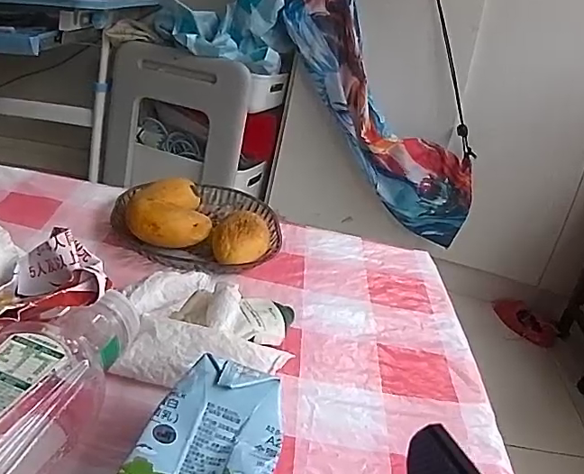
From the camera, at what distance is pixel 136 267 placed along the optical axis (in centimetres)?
40.8

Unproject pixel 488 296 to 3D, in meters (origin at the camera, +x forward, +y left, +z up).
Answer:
(1.438, -0.537, -0.151)

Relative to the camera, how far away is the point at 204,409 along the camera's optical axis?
0.240 meters

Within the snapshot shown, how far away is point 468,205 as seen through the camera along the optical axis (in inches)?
49.88

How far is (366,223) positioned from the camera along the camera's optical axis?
1.344 metres

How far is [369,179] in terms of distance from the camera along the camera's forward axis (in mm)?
1244

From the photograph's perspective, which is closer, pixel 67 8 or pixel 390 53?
pixel 67 8

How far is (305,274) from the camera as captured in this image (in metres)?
0.459

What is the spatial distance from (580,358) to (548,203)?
0.410 metres

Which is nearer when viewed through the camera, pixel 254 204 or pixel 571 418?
pixel 254 204

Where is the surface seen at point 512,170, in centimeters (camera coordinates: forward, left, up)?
(128.2, -54.5, 16.6)

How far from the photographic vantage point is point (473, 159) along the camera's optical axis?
1.271m

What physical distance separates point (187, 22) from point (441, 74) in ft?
1.878

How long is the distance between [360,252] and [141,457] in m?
0.338

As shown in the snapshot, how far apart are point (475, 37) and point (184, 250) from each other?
994 mm

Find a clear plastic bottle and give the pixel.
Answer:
(8,406)

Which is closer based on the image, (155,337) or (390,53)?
(155,337)

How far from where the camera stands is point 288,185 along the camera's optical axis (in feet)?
4.300
